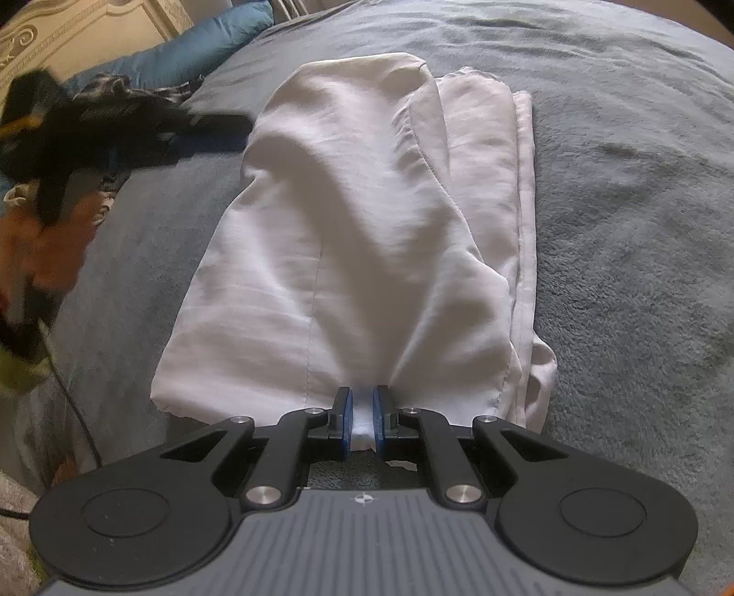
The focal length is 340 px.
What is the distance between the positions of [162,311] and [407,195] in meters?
0.208

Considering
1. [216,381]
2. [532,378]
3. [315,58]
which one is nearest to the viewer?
[532,378]

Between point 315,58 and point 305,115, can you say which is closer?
point 305,115

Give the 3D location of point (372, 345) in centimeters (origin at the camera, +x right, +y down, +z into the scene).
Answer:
(0.3, 1.4, 14.6)

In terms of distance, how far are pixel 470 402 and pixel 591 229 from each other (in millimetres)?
128

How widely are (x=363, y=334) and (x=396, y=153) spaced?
111 mm

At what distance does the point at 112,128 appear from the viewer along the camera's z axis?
0.135 metres

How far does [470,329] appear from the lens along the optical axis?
128 mm

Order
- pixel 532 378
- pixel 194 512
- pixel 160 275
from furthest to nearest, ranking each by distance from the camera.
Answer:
pixel 160 275 → pixel 532 378 → pixel 194 512

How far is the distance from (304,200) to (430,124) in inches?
3.73

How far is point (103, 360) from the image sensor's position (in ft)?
0.809

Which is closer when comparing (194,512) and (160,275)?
(194,512)

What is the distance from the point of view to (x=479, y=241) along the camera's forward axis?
0.161m

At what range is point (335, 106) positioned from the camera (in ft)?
0.692

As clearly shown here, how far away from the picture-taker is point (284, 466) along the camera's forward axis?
6.4 centimetres

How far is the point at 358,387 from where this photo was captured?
0.467 ft

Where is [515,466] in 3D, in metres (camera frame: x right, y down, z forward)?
(0.031, 0.032, 0.061)

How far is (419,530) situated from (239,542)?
2.9 centimetres

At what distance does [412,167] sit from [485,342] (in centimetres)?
10.7

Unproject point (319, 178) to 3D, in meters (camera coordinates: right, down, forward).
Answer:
(-0.027, -0.079, 0.188)

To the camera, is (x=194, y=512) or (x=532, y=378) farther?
(x=532, y=378)

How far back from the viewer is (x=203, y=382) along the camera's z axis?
15.7cm

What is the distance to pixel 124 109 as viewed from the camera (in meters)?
0.132
